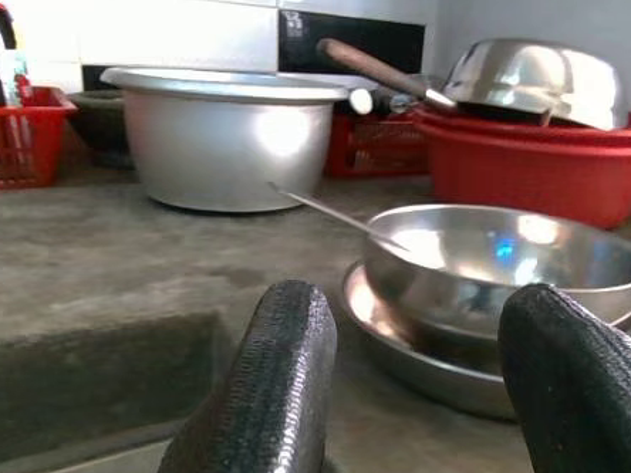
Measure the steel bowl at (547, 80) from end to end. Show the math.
Physical span ≈ 16.7 cm
Endpoints: (456, 66), (623, 93)
Apparent span = √((623 - 456)² + (93 - 66)²) = 169 px
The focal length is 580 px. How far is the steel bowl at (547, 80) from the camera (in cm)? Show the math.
Distance from the camera = focal length · physical span / apparent span = 580 · 16.7 / 169 = 57.3 cm
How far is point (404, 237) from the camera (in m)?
0.329
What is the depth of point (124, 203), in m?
0.560
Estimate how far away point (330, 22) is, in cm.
90.8
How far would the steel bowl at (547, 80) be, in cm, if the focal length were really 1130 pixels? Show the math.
Distance from the camera = focal length · physical span / apparent span = 1130 · 16.7 / 169 = 111.7 cm
